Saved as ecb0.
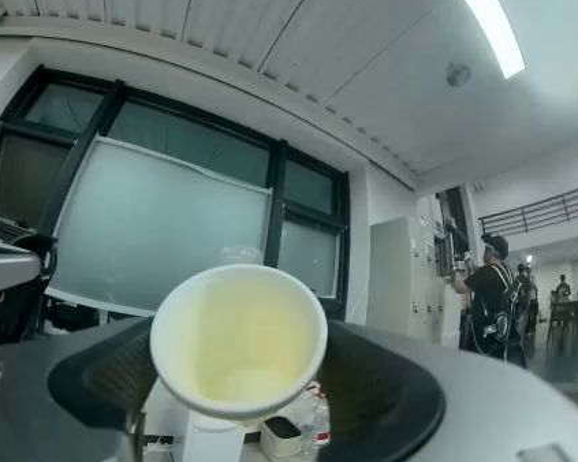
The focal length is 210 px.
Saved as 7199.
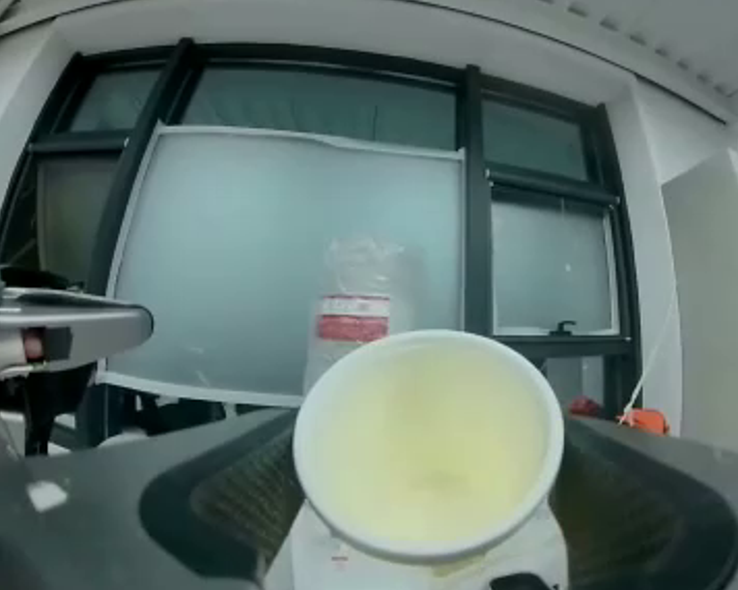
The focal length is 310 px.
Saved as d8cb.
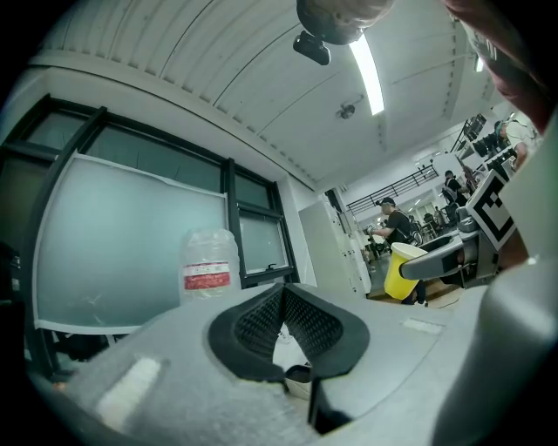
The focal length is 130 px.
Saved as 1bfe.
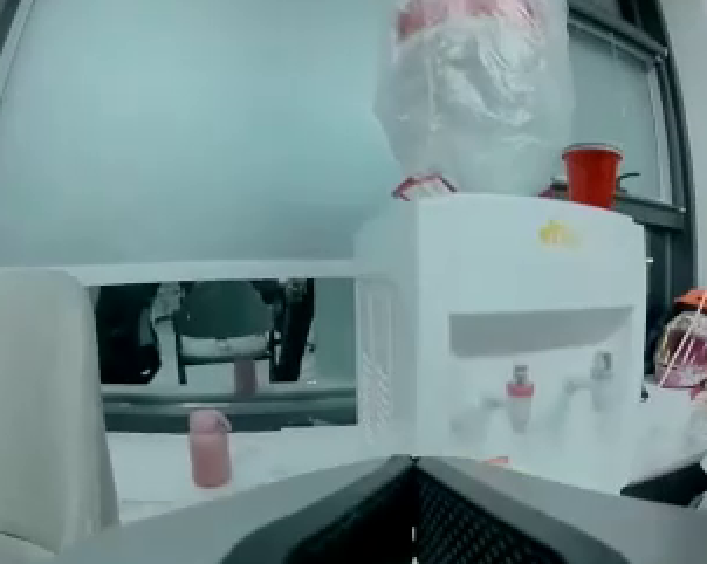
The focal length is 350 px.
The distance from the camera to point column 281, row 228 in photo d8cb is 202 centimetres.
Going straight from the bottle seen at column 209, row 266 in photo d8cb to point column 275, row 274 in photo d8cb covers 116 centimetres.
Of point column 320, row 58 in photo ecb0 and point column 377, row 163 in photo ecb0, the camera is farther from point column 377, row 163 in photo ecb0.
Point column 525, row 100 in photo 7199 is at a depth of 152 centimetres.
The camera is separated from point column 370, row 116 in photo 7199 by 154 centimetres.
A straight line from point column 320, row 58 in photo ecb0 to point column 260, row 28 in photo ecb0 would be 54 centimetres long.
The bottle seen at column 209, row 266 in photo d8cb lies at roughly 47 centimetres from the camera.
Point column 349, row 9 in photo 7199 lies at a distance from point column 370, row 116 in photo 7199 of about 57 centimetres.
